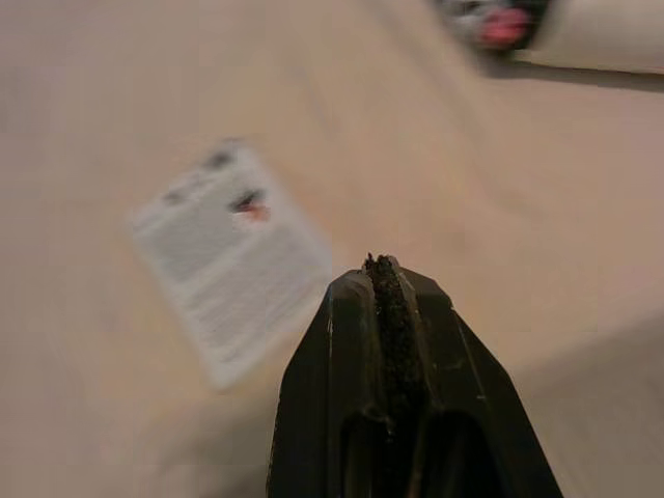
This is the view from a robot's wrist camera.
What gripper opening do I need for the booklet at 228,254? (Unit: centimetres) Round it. approx. 12 cm
